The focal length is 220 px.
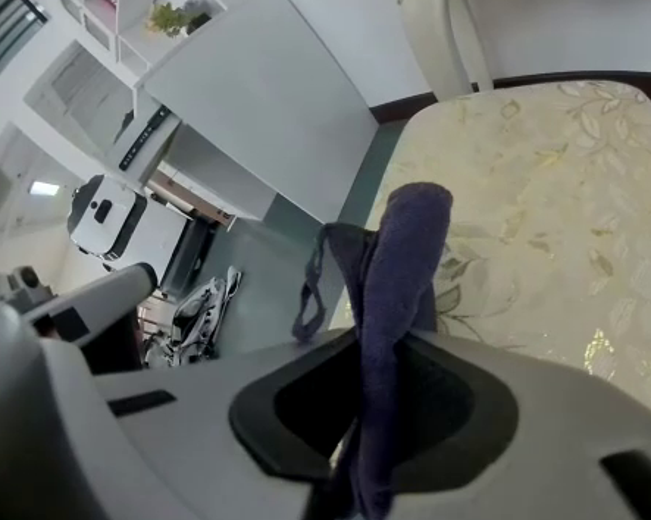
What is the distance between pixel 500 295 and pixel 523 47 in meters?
0.82

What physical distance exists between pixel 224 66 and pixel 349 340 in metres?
0.73

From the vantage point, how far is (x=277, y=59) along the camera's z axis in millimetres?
547

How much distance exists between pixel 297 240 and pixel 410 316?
0.95 metres

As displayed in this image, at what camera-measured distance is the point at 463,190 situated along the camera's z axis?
0.12m

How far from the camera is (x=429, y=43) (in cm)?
19.3

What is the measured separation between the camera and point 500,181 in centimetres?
10.5

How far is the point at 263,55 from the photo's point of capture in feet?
1.70

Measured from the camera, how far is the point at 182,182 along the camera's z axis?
1.19 metres

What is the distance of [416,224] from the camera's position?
9.3cm

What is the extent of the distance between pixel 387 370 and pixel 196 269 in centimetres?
195.7

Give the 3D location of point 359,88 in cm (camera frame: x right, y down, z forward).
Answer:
(11.6, -73.9, 77.6)

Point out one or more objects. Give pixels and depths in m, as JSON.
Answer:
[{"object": "cream cushioned seat", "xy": [581, 218], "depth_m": 0.066}, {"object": "dark purple cloth", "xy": [403, 268], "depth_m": 0.093}]

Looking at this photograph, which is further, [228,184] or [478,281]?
[228,184]

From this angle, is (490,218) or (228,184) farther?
(228,184)

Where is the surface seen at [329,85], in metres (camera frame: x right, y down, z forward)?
(-0.013, -0.662, 0.697)

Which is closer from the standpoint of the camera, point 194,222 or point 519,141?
point 519,141

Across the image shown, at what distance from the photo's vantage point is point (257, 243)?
1.25 m
